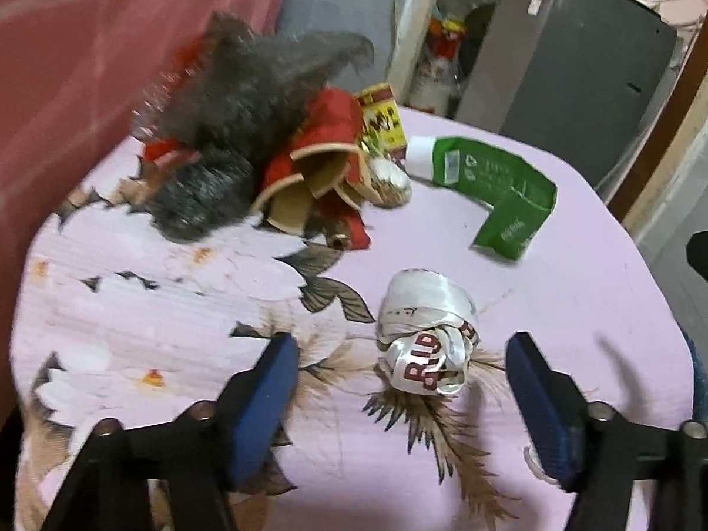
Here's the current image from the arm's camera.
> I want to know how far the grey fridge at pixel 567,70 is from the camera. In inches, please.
Estimated at 35.4 inches.
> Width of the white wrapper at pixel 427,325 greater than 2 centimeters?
Yes
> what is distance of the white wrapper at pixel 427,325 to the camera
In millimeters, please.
126 millimeters, roughly.
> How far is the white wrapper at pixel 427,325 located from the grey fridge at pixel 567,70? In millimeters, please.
My estimate is 1072 millimeters.
